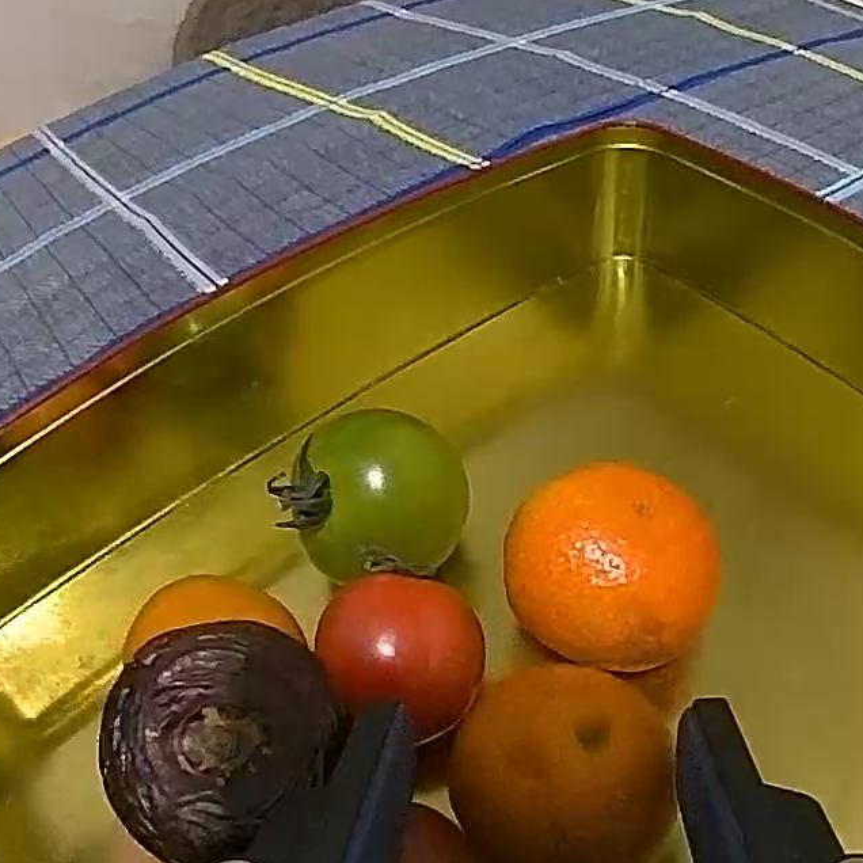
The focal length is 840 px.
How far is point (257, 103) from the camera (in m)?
0.354
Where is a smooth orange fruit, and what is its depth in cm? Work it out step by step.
Position in the image: (611, 555)
Edges: (511, 526), (711, 606)
Apparent span = sqrt((711 - 511)**2 + (606 - 526)**2) = 215 px
Actual span ~ 3.9 cm
Depth = focal length * actual span / apparent span = 840 * 3.9 / 215 = 15.2 cm
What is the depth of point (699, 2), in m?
0.440
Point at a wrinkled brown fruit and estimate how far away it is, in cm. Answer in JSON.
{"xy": [219, 721], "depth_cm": 10.8}
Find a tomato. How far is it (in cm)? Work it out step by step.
Position in the image: (377, 494)
Edges: (310, 439), (444, 560)
Apparent span = sqrt((444 - 310)**2 + (560 - 439)**2) = 181 px
Actual span ~ 3.5 cm
Depth = focal length * actual span / apparent span = 840 * 3.5 / 181 = 16.2 cm
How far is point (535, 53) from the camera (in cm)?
37.8
